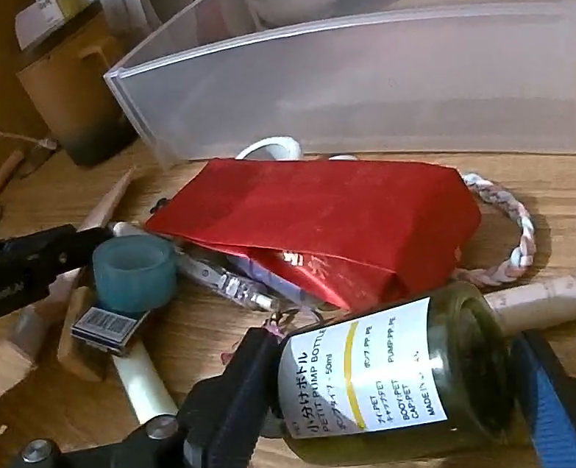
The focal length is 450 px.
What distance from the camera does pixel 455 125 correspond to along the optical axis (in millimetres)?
188

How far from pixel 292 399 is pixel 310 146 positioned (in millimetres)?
160

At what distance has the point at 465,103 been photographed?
6.92 inches

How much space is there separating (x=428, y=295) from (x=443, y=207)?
0.054m

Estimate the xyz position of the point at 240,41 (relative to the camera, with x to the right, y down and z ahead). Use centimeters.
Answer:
(-2.5, -8.7, 19.5)

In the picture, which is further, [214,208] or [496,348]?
[214,208]

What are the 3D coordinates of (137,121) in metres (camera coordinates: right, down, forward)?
(-0.096, -0.068, 0.267)

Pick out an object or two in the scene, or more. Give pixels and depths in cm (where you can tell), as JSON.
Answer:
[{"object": "dark green pump bottle", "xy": [400, 385], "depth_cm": 8.5}, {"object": "clear plastic bin", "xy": [371, 83]}, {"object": "red packet", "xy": [326, 215], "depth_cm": 15.3}]

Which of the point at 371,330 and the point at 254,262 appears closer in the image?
the point at 371,330

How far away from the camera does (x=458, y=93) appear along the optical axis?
173 mm

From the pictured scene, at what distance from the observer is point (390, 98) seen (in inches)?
7.49

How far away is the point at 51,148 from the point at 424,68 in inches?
15.96

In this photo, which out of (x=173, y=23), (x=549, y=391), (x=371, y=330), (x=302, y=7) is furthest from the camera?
(x=302, y=7)

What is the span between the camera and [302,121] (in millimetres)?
223

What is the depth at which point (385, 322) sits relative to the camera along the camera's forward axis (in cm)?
9.6

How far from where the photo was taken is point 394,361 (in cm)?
8.7

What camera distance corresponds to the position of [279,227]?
0.515ft

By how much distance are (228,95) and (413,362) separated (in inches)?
7.13
